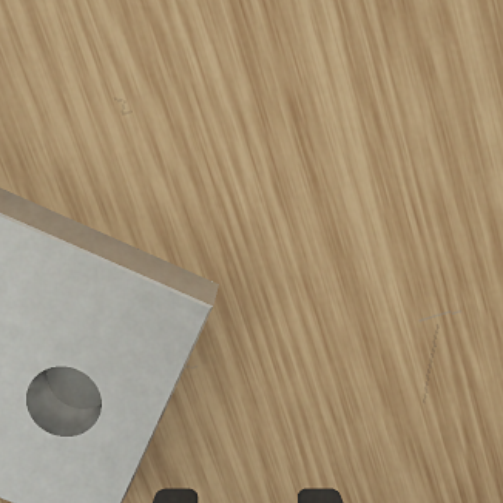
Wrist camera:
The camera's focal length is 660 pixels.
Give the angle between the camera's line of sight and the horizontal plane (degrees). 78
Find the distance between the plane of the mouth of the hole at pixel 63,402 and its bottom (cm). 1.3
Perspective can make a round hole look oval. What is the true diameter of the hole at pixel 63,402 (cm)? 1.5
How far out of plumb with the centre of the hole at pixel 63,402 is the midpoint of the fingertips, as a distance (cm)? 3.8
